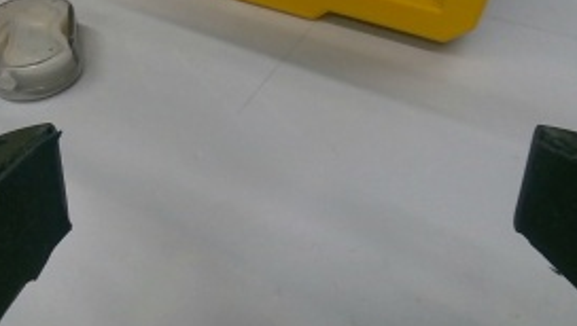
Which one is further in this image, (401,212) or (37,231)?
(401,212)

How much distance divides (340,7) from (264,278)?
14.5 centimetres

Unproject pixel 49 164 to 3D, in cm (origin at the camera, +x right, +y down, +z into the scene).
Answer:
(-4.1, 0.0, 7.6)

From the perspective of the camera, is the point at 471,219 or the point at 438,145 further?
the point at 438,145

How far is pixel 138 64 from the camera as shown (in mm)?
208

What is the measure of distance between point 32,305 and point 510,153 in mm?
174

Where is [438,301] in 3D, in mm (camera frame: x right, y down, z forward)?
(43, 40, 142)

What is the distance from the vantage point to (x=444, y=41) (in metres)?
0.220

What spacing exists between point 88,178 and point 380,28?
0.162 meters

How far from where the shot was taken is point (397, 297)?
142 mm

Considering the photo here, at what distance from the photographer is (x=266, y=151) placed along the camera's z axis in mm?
177

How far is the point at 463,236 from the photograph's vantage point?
15.8 centimetres

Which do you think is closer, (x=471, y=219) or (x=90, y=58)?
(x=471, y=219)

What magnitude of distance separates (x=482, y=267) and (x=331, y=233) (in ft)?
0.154

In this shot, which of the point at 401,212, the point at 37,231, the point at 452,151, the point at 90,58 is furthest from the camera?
the point at 90,58

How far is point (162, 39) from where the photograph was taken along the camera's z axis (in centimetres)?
22.3

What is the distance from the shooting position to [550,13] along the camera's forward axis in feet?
0.857

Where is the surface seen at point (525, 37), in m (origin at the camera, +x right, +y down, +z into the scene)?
(0.121, -0.066, 0.243)

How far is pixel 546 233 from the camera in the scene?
89 mm

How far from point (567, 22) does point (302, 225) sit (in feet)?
0.665

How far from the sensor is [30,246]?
7.2 cm

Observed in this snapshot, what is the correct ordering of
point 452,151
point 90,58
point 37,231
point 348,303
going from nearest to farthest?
point 37,231 < point 348,303 < point 452,151 < point 90,58

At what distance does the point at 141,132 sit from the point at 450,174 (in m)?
0.119
